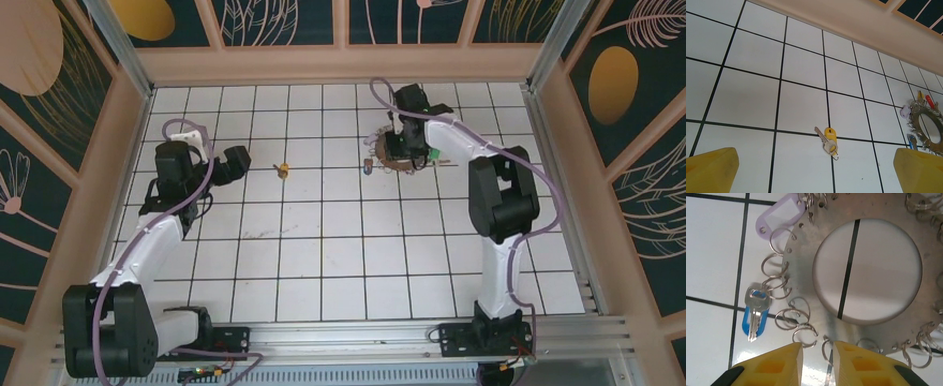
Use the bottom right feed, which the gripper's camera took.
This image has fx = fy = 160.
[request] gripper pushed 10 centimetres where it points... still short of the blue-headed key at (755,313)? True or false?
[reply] false
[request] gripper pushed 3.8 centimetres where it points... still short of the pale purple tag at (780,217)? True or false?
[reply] true
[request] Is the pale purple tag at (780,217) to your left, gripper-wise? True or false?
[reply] true
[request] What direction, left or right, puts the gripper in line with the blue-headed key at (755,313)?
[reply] left
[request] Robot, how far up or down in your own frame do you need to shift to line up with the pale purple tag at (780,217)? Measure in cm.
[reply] up by 6.8
